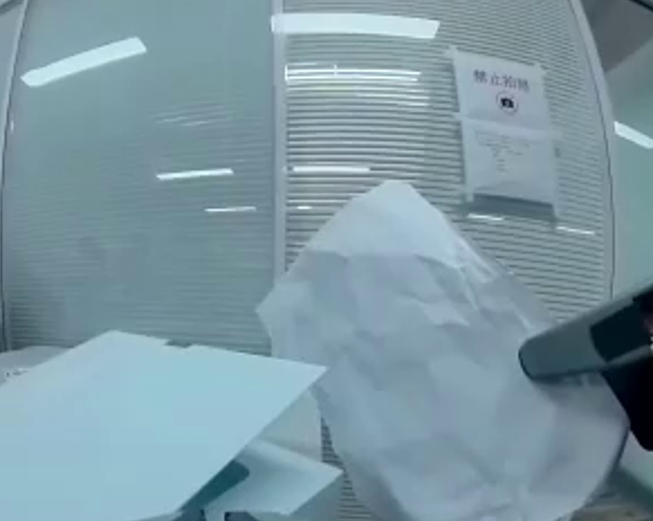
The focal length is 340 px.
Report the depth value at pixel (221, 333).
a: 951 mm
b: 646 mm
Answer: a: 951 mm
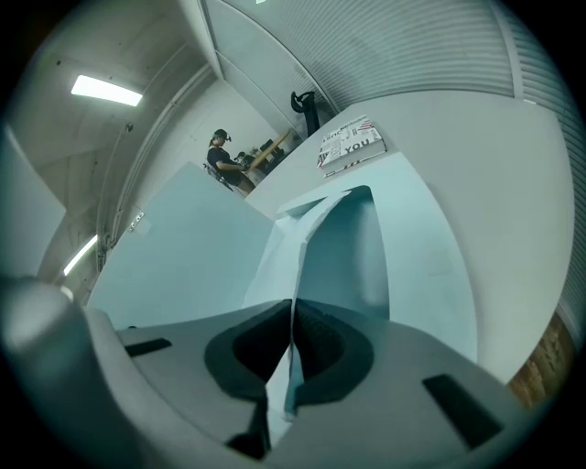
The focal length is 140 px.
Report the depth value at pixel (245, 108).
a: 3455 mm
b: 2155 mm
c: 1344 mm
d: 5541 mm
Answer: b: 2155 mm
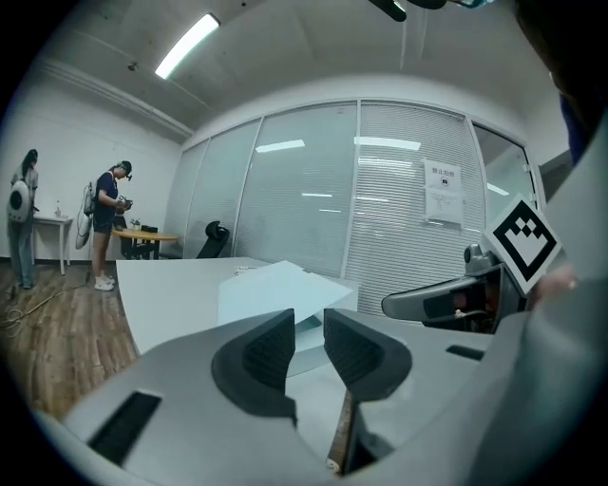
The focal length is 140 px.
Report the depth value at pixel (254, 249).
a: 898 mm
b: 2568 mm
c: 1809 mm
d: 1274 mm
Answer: d: 1274 mm
